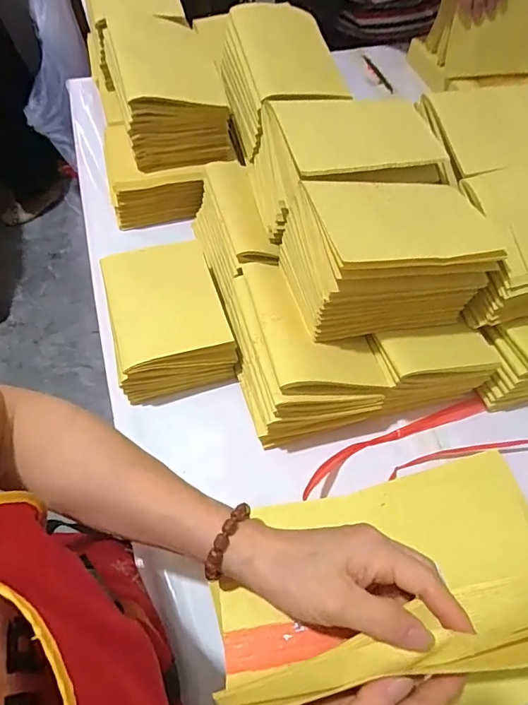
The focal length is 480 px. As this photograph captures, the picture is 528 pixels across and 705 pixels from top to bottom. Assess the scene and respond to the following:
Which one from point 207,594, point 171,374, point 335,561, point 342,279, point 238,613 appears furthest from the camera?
point 171,374

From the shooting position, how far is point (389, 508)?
1.174 feet

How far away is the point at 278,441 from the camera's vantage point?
49.3 centimetres

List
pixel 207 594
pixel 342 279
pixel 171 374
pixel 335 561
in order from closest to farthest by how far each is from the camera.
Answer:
1. pixel 335 561
2. pixel 342 279
3. pixel 207 594
4. pixel 171 374

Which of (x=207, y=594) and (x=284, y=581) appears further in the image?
(x=207, y=594)

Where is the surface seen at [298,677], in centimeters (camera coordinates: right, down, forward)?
(1.9, 17.5, 25.7)

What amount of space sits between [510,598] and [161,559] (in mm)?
296

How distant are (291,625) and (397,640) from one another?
80 mm

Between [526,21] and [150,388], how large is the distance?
0.83 m

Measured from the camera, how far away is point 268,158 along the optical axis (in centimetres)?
51.9

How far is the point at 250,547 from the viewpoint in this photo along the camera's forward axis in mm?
285

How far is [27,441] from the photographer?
0.984 ft

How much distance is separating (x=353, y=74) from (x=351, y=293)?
27.29 inches

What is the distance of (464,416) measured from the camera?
20.67 inches

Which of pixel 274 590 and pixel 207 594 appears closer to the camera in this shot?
pixel 274 590

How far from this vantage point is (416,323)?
0.48m

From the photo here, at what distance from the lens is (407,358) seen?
455 millimetres

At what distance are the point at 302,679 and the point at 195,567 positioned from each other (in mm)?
205

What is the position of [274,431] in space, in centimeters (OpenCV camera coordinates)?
(1.0, 7.7, 46.7)

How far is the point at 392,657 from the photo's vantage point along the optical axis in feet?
0.86

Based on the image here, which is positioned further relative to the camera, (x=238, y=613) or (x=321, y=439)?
(x=321, y=439)

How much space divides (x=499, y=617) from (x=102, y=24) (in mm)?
749

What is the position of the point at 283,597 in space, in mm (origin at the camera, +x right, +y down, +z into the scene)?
(11, 139, 270)
